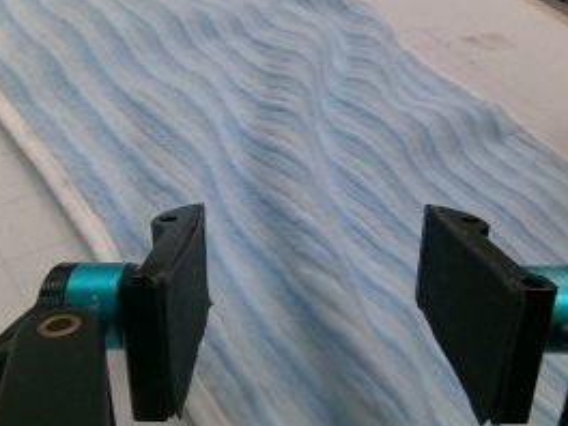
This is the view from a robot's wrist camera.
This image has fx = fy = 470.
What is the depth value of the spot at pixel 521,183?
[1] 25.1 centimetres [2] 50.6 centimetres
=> 1
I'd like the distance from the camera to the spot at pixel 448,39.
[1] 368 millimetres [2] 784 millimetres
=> 1
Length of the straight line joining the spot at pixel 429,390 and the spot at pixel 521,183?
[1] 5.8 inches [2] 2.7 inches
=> 1
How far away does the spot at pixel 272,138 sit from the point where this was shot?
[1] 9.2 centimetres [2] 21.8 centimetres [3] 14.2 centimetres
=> 2
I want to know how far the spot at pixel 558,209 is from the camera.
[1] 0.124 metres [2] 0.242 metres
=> 2
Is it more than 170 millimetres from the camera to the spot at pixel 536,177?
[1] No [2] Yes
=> 2
